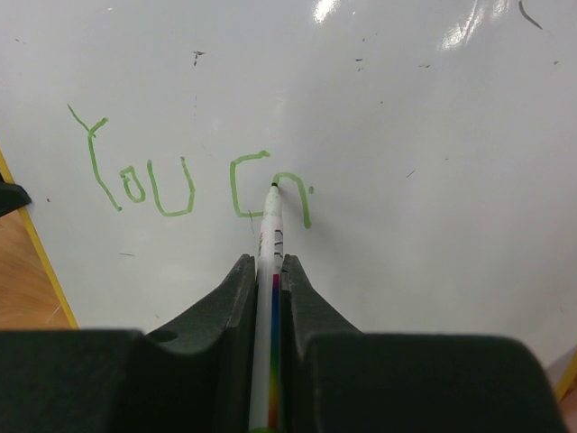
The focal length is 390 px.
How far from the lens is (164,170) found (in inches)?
8.17

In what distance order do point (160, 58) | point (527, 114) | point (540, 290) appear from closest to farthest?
1. point (527, 114)
2. point (160, 58)
3. point (540, 290)

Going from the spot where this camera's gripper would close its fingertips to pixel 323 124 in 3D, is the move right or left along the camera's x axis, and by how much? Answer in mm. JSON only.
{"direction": "right", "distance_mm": 22}

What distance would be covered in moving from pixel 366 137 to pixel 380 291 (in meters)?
0.093

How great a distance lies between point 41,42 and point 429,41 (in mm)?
179

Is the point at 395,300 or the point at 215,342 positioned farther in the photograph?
the point at 395,300

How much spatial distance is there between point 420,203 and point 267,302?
10.1cm

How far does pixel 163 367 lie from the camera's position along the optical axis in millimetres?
43

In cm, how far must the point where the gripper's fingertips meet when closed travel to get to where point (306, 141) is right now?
6.5

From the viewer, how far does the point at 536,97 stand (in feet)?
0.497

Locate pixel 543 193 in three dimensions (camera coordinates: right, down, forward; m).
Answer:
(0.113, -0.010, 0.171)

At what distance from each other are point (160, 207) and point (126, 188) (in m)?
0.022

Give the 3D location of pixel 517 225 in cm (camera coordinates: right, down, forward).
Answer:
(10.8, 0.4, 18.2)

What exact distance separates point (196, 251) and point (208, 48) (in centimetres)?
11.6

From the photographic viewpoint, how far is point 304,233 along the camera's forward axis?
21.0 cm

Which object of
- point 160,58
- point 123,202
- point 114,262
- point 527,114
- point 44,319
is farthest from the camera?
point 44,319

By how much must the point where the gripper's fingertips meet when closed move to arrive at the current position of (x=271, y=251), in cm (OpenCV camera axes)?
(0.0, -0.5, 0.0)

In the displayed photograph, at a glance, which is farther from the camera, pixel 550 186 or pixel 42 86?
pixel 42 86

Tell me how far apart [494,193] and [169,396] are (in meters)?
0.171

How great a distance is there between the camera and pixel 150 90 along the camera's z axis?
0.186 m

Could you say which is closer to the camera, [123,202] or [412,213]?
[412,213]

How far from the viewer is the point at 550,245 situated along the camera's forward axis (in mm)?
184

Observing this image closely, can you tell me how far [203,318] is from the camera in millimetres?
85

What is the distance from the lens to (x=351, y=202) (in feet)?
0.635

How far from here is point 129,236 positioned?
0.238 meters

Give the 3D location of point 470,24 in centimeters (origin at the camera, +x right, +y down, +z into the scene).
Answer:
(6.8, -7.2, 14.4)

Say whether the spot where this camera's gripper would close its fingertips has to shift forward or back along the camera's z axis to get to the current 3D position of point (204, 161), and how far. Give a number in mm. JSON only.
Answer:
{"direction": "forward", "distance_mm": 50}
